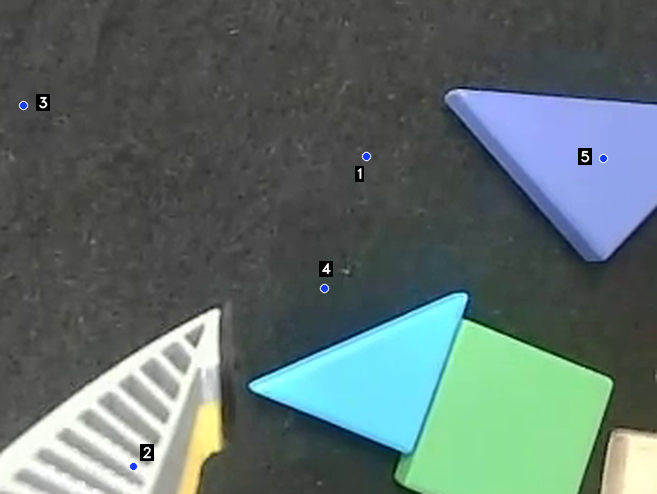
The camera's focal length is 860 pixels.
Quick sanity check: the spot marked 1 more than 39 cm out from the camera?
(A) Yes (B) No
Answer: B
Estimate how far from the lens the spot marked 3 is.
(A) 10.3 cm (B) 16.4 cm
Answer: B
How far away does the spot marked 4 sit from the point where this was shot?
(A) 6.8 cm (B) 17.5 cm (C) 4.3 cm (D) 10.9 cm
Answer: B
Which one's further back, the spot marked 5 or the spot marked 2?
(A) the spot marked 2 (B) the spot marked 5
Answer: B
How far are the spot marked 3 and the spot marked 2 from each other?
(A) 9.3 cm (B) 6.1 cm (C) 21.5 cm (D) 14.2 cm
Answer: A
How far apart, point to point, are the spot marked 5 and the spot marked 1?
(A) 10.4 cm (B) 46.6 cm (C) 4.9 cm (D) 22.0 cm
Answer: C
